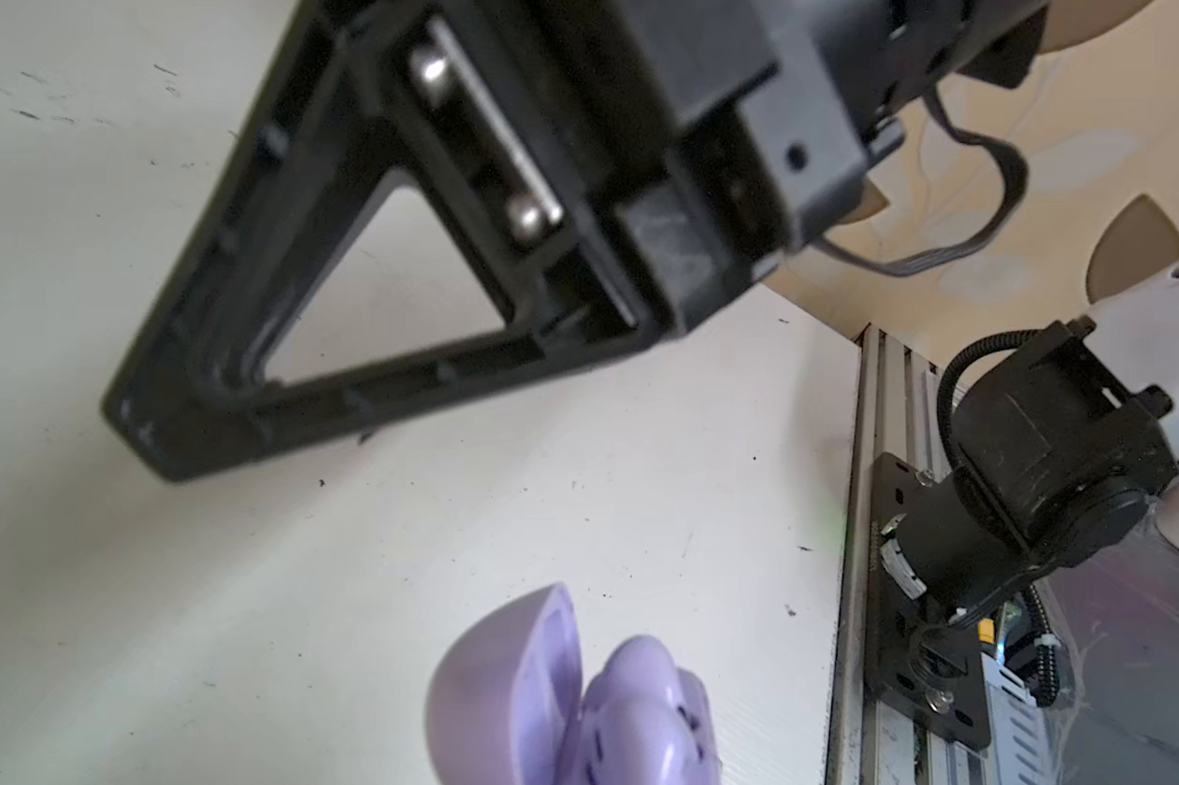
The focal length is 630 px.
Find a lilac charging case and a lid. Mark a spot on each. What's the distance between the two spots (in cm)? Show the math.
Lilac charging case: at (592, 777), depth ≈ 7.8 cm
Lid: at (505, 692), depth ≈ 7.8 cm
Offset in the image plane ≈ 1.5 cm
Depth offset = 7.8 - 7.8 = 0.0 cm
Total distance = sqrt(offset in the image plane^2 + depth offset^2) = sqrt(1.5^2 + 0.0^2) = 1.5 cm
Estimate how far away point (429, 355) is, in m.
0.094
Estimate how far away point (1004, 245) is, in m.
0.557
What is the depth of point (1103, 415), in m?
0.268
